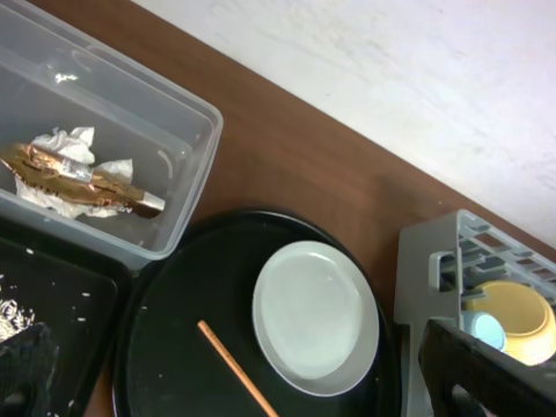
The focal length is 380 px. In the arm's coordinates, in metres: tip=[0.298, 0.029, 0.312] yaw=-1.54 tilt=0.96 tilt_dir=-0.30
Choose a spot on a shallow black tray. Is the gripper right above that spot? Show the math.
Shallow black tray: at (175, 380)
Where the gripper would land: (102, 370)
Offset right in the image: about 0.077 m
Offset up in the image: about -0.007 m
Image right, in the arm's axes = (cos(yaw), sin(yaw)) = (cos(-1.54), sin(-1.54)) = (0.031, -1.000)
Image up, in the arm's axes = (-sin(yaw), cos(yaw)) = (1.000, 0.031)
Move = offset right * image right + offset up * image up = 0.077 * (0.031, -1.000) + (-0.007) * (1.000, 0.031) = (-0.005, -0.077) m
New position = tip + move = (0.298, 0.029) + (-0.005, -0.077) = (0.293, -0.048) m
Distance to move = sqrt((-0.005)^2 + (-0.077)^2) = 0.077 m
Lined up (within 0.02 m)? 0.077 >= 0.02, so no
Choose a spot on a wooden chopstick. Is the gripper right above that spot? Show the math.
Wooden chopstick: at (203, 326)
Where the gripper would land: (102, 370)
Offset right in the image: about 0.103 m
Offset up in the image: about 0.049 m
Image right, in the arm's axes = (cos(yaw), sin(yaw)) = (cos(-1.54), sin(-1.54)) = (0.031, -1.000)
Image up, in the arm's axes = (-sin(yaw), cos(yaw)) = (1.000, 0.031)
Move = offset right * image right + offset up * image up = 0.103 * (0.031, -1.000) + 0.049 * (1.000, 0.031) = (0.052, -0.101) m
New position = tip + move = (0.298, 0.029) + (0.052, -0.101) = (0.350, -0.072) m
Distance to move = sqrt(0.052^2 + (-0.101)^2) = 0.114 m
Lined up (within 0.02 m)? 0.114 >= 0.02, so no
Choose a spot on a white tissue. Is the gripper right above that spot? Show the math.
White tissue: at (70, 145)
Where the gripper would land: (102, 370)
Offset right in the image: about -0.069 m
Offset up in the image: about 0.209 m
Image right, in the arm's axes = (cos(yaw), sin(yaw)) = (cos(-1.54), sin(-1.54)) = (0.031, -1.000)
Image up, in the arm's axes = (-sin(yaw), cos(yaw)) = (1.000, 0.031)
Move = offset right * image right + offset up * image up = -0.069 * (0.031, -1.000) + 0.209 * (1.000, 0.031) = (0.207, 0.075) m
New position = tip + move = (0.298, 0.029) + (0.207, 0.075) = (0.505, 0.104) m
Distance to move = sqrt(0.207^2 + 0.075^2) = 0.220 m
Lined up (within 0.02 m)? 0.220 >= 0.02, so no
